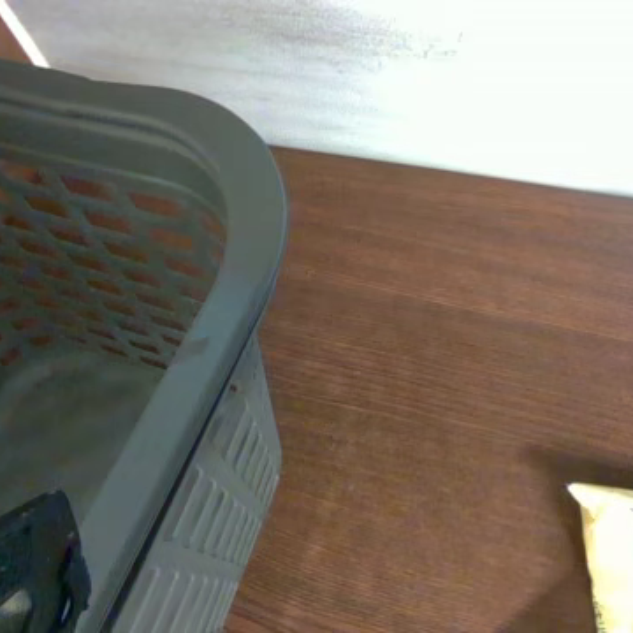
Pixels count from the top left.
the grey basket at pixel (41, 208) left or right of hand: Left
the grey basket ahead of fingertips along the approach axis: 21.0 centimeters
